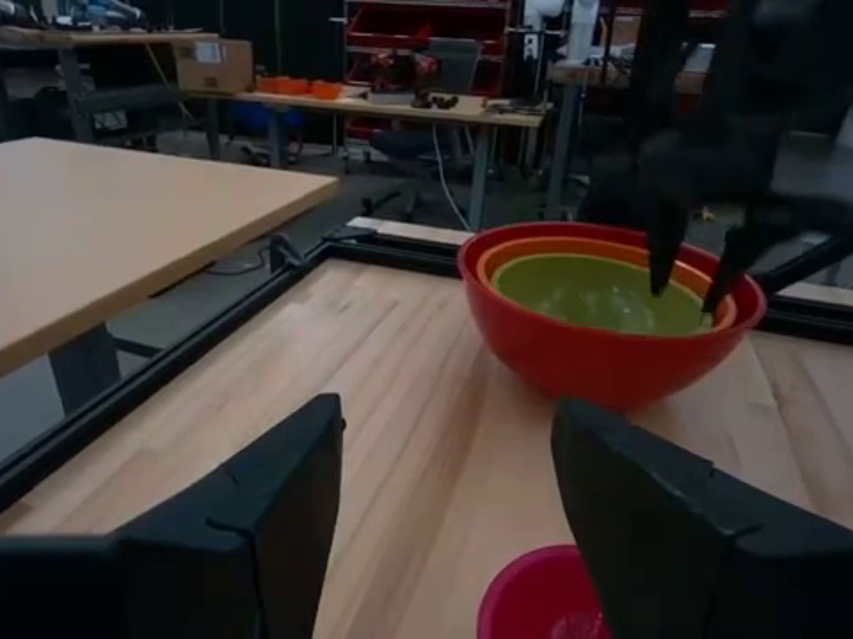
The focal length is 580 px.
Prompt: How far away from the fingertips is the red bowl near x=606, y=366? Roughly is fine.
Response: Approx. 35 centimetres

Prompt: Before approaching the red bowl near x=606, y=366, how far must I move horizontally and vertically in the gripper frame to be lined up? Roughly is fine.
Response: Right: 14 centimetres / down: 12 centimetres

